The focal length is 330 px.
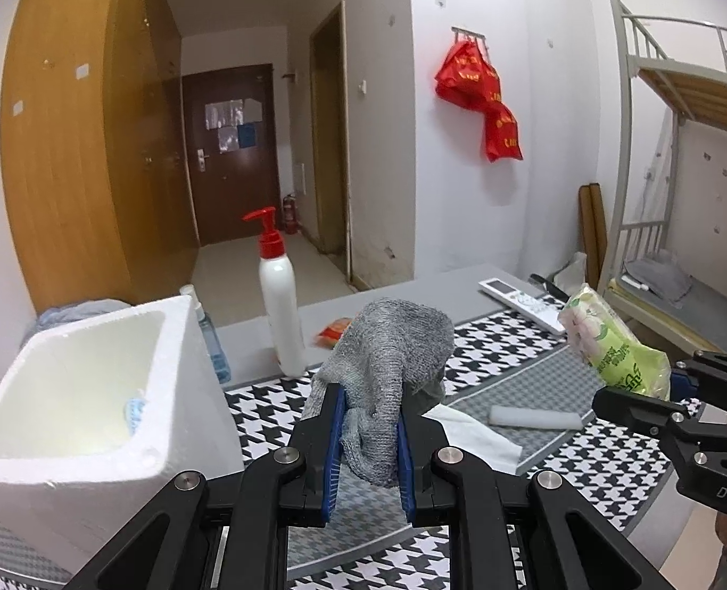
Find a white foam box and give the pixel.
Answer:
(81, 394)

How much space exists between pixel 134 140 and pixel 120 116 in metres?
0.26

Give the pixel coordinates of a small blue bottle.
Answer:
(209,337)

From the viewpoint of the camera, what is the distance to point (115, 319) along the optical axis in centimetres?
20.4

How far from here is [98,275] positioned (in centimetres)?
104.3

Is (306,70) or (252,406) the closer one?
(252,406)

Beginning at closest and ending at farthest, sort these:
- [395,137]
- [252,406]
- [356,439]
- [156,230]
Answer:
1. [356,439]
2. [252,406]
3. [395,137]
4. [156,230]

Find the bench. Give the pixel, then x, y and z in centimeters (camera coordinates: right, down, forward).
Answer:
(462, 294), at (17.5, -0.2, 56.2)

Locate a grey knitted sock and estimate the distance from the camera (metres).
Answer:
(385, 363), 0.107 metres

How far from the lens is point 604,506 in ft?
0.61

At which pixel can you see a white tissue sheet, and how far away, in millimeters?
[476,438], 269 millimeters

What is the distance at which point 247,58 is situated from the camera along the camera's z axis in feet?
9.12

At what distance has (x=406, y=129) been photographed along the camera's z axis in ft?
4.30

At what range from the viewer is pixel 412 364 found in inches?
4.53

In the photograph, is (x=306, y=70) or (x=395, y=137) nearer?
(x=395, y=137)

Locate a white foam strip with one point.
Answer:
(539,416)

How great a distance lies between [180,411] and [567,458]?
1.073ft

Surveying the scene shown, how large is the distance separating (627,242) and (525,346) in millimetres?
1317

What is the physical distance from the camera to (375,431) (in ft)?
0.31

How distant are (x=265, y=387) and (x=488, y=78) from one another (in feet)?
4.77

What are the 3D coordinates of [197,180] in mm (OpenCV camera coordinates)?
(-1840, -1290, 3158)

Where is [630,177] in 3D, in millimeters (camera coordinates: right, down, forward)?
(1800, -822, 1558)

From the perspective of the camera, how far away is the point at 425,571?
6.81 inches
